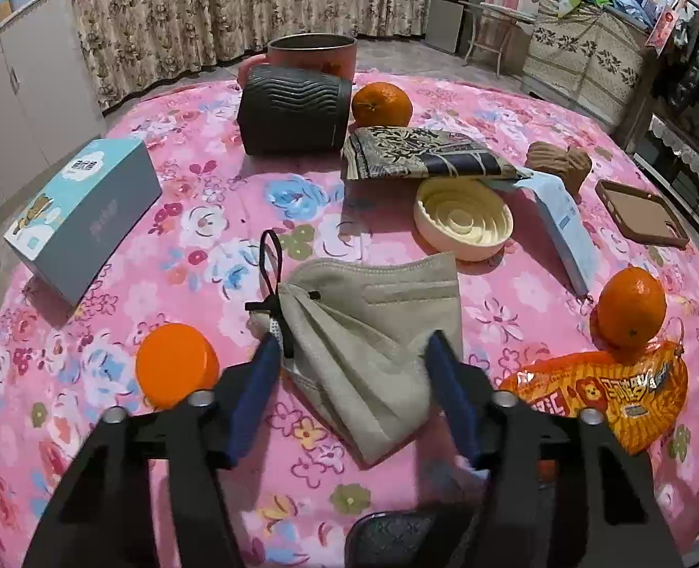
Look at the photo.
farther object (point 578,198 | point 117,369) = point 578,198
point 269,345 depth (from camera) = 110 mm
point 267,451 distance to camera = 110 mm
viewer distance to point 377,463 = 109 mm
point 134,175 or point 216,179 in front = point 134,175
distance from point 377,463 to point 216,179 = 202 mm
